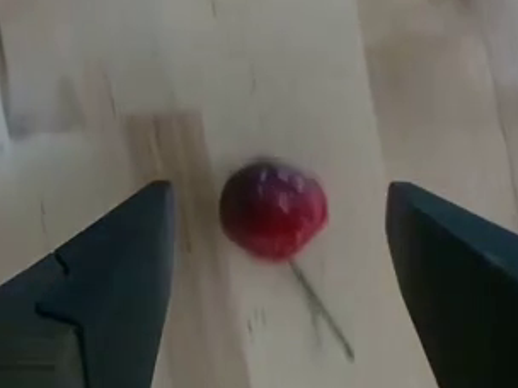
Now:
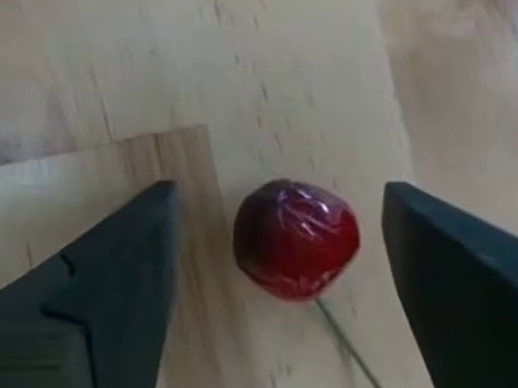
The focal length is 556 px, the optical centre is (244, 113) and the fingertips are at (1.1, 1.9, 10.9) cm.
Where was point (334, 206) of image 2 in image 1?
[309, 181]
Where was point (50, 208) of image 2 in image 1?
[62, 175]
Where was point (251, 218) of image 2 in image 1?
[236, 194]
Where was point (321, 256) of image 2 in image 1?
[295, 225]
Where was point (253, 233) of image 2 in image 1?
[237, 207]
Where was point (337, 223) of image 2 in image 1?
[311, 197]
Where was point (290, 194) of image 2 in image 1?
[271, 174]
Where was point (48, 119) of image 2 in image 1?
[60, 99]
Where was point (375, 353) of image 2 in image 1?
[338, 306]
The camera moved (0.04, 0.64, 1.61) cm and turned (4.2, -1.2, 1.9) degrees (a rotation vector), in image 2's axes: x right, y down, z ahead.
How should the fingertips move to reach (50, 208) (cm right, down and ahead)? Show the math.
Same point in image 1: (62, 175)
Lens distortion: small
Without the rotation = (62, 175) rotated by (-4.2, 1.2, -1.9) degrees = (76, 222)
Parallax in x = 76 - 50 = 26 px
Pixels from centre = 76 - 244 = -168 px
Depth = (focal length × move right - pixels from centre × move ahead) / parallax = (556 × 0.04 - (-168) × 1.61) / 26 = (22.24 - (-270.48)) / 26 = 292.72 / 26 = 11.3 cm
Right of the camera = (x - centre x) × depth / focal length = (50 - 244) × 11.3 / 556 = -3.9 cm
Down from the camera = (y - centre y) × depth / focal length = (208 - 113) × 11.3 / 556 = 1.9 cm
Offset = (right, down, depth) - fingertips = (-3.9, 1.9, 11.3) - (1.1, 1.9, 10.9) = (-5.0, 0.0, 0.4) cm
Between the fingers? maybe
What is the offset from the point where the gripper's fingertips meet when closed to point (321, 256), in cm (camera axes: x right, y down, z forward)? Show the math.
Same point in image 1: (295, 225)
Lens distortion: small
Without the rotation = (295, 225) rotated by (-4.2, 1.2, -1.9) degrees = (312, 266)
Parallax in y = 266 - 256 = 10 px
Pixels from centre = 266 - 113 = 153 px
Depth = (focal length × move down - pixels from centre × move ahead) / parallax = (556 × 0.64 - 153 × 1.61) / 10 = (355.84 - 246.33) / 10 = 109.51 / 10 = 11.0 cm
Right of the camera = (x - centre x) × depth / focal length = (321 - 244) × 11.0 / 556 = 1.5 cm
Down from the camera = (y - centre y) × depth / focal length = (256 - 113) × 11.0 / 556 = 2.8 cm
Offset = (right, down, depth) - fingertips = (1.5, 2.8, 11.0) - (1.1, 1.9, 10.9) = (0.4, 0.9, 0.1) cm
Between the fingers? yes
